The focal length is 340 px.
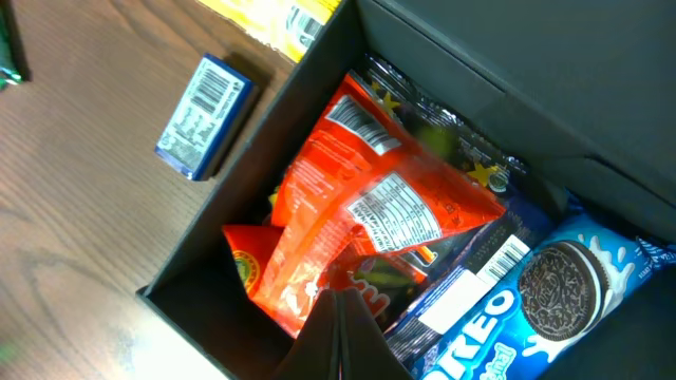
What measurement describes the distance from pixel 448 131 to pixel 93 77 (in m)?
0.268

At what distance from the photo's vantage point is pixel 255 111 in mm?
238

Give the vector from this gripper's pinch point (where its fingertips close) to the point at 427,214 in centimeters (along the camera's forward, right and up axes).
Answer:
(6.4, 4.3, 2.3)

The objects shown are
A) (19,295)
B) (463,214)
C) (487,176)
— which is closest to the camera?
(463,214)

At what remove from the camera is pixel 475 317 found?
0.191m

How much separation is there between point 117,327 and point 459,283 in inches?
10.51

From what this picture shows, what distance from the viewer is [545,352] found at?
6.81 inches

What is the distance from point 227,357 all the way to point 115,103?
0.209 m

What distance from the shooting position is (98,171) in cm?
26.9

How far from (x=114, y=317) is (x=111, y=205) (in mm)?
92

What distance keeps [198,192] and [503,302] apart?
8.33 inches

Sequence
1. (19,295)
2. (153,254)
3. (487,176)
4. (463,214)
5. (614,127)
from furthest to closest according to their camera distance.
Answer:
(19,295)
(153,254)
(487,176)
(463,214)
(614,127)

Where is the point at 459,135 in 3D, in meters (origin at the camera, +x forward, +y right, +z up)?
(0.203, 0.074, 0.031)

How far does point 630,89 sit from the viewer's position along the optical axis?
127mm

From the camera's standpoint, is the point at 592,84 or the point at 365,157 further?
the point at 365,157

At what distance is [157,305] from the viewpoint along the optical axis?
17.3 cm

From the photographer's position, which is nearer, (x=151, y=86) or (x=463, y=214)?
(x=463, y=214)

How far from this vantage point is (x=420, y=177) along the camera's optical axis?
0.541 feet

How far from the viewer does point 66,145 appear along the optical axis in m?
0.274

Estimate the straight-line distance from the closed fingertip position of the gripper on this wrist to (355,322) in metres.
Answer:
0.024

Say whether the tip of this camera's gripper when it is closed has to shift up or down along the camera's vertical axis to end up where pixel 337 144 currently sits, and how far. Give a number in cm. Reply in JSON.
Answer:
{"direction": "up", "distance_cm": 5.7}

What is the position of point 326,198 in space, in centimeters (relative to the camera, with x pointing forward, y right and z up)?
(16.5, -0.4, -0.5)

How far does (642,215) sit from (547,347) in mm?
78

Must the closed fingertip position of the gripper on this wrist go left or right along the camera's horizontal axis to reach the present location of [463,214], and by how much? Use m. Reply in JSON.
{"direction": "right", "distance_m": 0.060}

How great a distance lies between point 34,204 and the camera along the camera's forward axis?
0.285 metres

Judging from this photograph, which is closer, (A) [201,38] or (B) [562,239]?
(B) [562,239]

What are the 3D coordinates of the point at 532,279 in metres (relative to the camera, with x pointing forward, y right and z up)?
(0.180, 0.105, -0.048)
